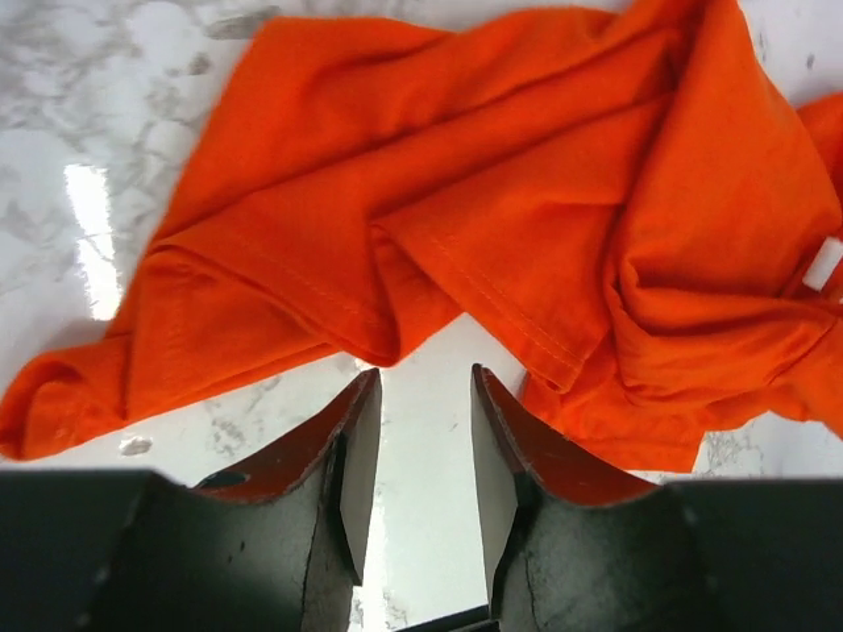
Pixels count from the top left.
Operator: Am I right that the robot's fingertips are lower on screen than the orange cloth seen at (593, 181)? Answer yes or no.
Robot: Yes.
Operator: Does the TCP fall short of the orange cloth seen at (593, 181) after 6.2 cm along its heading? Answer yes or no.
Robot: Yes
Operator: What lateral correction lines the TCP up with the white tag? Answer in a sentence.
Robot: It comes to 20.8 cm right.
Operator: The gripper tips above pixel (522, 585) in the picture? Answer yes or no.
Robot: Yes.
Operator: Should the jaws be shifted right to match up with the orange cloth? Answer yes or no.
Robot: Yes
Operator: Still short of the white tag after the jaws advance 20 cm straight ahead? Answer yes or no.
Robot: No
